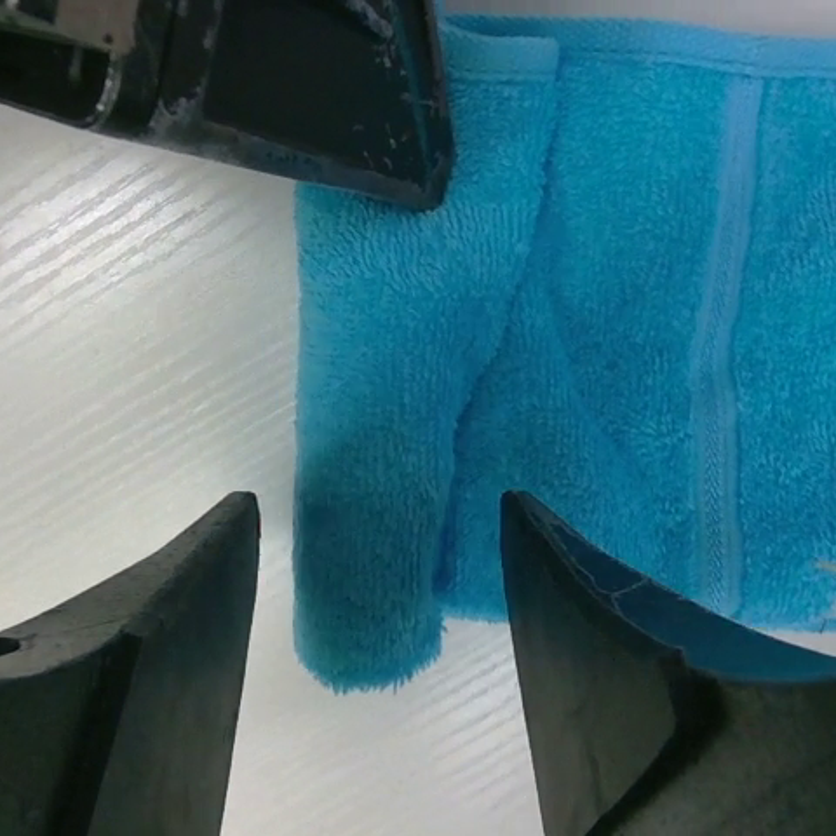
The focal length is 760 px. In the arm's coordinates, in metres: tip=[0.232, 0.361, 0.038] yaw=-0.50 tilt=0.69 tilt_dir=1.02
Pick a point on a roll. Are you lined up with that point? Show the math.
Roll: at (375, 575)
Where the gripper would land if it went straight down: (377, 501)
Gap right in the picture ~ 0.000 m
Gap up in the picture ~ -0.016 m
Picture right, in the arm's axes = (cos(yaw), sin(yaw)) = (cos(-0.50), sin(-0.50)) = (0.878, -0.479)
Picture up, in the arm's axes = (-sin(yaw), cos(yaw)) = (0.479, 0.878)
Move = gap right * picture right + gap up * picture up = 0.000 * (0.878, -0.479) + (-0.016) * (0.479, 0.878) = (-0.008, -0.014) m
New position = tip + move = (0.232, 0.361) + (-0.008, -0.014) = (0.224, 0.347) m
Length of the move = sqrt((-0.008)**2 + (-0.014)**2) = 0.016 m
Lined up (within 0.02 m)? 0.016 < 0.02, so yes
